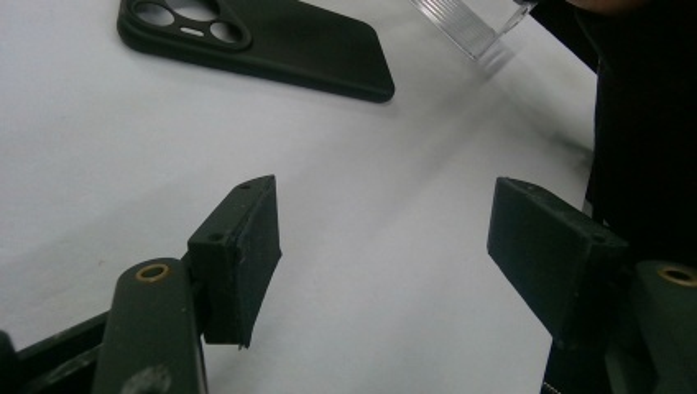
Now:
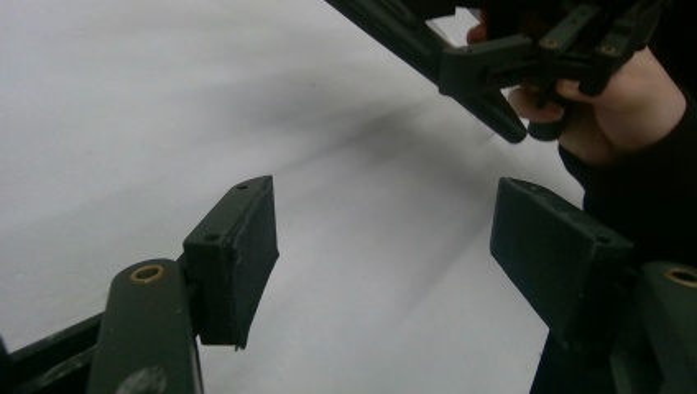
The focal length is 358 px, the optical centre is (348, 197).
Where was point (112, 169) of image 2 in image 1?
[90, 135]
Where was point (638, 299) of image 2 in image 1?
on the gripper
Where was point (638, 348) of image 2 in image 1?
on the gripper
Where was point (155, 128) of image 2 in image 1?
[131, 89]
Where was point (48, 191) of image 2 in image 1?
[21, 162]
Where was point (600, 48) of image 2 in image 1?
out of view
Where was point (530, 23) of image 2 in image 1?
out of view
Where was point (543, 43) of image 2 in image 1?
out of view
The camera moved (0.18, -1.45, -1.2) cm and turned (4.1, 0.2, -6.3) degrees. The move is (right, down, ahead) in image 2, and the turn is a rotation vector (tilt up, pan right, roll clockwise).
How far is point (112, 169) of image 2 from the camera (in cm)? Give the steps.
Match in image 1: (90, 135)
Lens distortion: small
Without the rotation = (90, 135) rotated by (-4.1, -0.2, 6.3) degrees = (98, 133)
Shift in y = 133 - 169 = -36 px
Pixels from centre = 133 - 197 = -64 px
Depth = (focal length * move down - pixels from centre * move ahead) / shift = (358 * (-1.45) - (-64) * (-1.2)) / (-36) = (-519.1 - 76.8) / (-36) = -595.9 / (-36) = 16.6 cm
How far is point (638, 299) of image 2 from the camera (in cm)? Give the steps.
Match in image 1: it moves with the camera, so can't triangulate
Depth ~ 6.4 cm
